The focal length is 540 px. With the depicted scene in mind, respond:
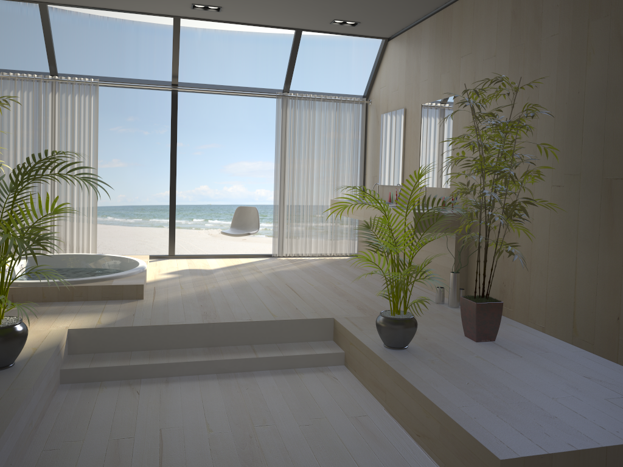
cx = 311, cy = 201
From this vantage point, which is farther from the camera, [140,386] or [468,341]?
[468,341]

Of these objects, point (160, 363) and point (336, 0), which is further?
point (336, 0)

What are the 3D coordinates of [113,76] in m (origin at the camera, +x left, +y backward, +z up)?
(5.79, -15.75, 3.65)

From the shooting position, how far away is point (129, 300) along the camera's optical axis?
4.40m

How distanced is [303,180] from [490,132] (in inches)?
115

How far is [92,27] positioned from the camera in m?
15.4

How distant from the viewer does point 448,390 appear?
2694mm

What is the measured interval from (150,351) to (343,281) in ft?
7.58

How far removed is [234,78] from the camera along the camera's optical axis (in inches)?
660

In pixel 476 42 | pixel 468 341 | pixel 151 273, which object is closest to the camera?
pixel 468 341

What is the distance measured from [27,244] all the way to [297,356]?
188cm

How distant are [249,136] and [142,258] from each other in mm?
11426

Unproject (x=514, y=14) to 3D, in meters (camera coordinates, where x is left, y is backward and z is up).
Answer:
(-1.57, -4.17, 1.45)

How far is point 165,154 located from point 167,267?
11.1m

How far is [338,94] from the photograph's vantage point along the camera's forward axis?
7095mm

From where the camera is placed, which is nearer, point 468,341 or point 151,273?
point 468,341

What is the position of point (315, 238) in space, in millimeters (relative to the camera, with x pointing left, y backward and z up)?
(-51, -6967, -485)

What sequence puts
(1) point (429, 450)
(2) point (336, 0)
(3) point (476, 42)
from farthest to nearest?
(2) point (336, 0)
(3) point (476, 42)
(1) point (429, 450)

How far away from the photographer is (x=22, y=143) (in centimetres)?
600

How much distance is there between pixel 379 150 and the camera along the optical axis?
22.1ft

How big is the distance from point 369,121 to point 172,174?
2.62 meters

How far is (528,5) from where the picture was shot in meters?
4.01

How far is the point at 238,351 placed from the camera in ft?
12.2
